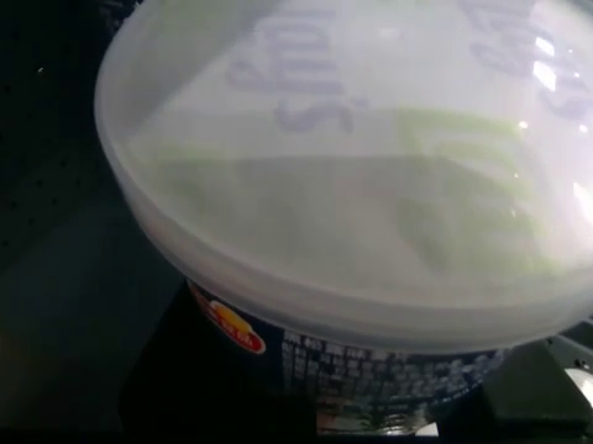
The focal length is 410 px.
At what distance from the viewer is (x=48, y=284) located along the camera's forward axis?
307mm

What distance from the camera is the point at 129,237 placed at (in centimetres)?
33.7

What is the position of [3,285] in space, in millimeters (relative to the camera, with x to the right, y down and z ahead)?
(-221, 48, 303)

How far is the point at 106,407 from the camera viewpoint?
270 millimetres

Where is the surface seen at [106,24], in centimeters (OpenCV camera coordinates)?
(-14.6, -15.2, 31.2)

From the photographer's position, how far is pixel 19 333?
0.935ft

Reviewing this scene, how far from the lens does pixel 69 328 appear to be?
0.290 m

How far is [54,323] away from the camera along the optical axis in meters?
0.290

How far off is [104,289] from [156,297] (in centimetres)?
4.0

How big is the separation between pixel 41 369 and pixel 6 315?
51 mm

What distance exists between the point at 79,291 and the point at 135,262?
0.045 m

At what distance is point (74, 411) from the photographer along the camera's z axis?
26.7cm

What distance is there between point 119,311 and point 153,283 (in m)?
0.032

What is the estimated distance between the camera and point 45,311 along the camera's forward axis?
11.60 inches

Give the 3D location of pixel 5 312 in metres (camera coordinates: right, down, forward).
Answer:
(-0.212, 0.066, 0.292)

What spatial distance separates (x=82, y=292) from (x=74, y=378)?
0.062 meters

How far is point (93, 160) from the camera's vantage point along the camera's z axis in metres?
0.350
